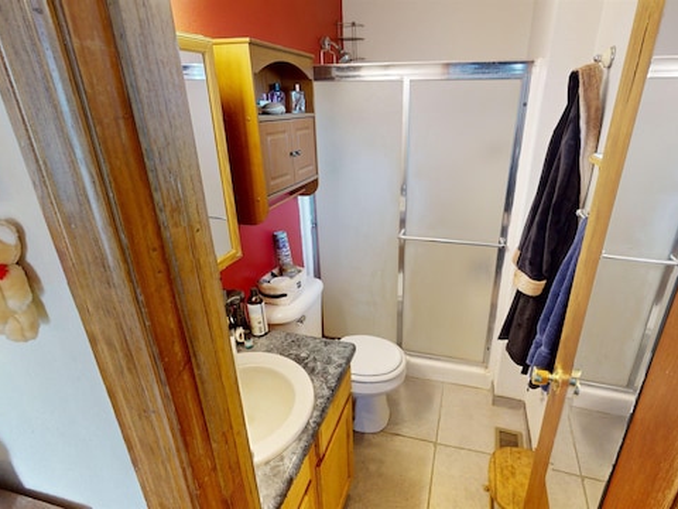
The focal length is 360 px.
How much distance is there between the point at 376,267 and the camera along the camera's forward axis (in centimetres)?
243

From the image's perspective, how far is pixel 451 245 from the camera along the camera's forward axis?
219 centimetres

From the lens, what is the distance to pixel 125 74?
0.37 m

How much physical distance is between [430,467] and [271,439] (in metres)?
1.22

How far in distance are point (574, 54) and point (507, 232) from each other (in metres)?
0.92

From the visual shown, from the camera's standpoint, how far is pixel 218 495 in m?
0.58

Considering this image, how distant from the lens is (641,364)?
63 cm

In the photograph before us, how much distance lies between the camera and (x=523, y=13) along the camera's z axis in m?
2.40

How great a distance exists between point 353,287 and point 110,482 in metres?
1.99

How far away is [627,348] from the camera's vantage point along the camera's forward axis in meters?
0.73

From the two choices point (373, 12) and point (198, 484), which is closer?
point (198, 484)

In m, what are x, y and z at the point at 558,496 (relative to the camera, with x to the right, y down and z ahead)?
(0.65, 0.72, 1.01)

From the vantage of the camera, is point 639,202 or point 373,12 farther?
point 373,12

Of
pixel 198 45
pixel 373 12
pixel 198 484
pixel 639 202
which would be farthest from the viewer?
pixel 373 12

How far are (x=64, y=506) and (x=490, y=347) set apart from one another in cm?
220

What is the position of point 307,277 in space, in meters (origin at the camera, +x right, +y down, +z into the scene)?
(-0.17, 0.13, 2.08)

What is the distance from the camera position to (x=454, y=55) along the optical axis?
2.66 meters

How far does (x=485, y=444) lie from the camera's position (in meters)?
1.97

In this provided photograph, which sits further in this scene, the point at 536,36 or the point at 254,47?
the point at 536,36

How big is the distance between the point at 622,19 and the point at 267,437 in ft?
5.82

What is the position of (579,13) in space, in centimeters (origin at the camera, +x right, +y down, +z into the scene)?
(98, -98, 139)

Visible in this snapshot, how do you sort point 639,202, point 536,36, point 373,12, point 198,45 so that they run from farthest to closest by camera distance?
1. point 373,12
2. point 536,36
3. point 198,45
4. point 639,202

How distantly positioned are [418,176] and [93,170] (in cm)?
193
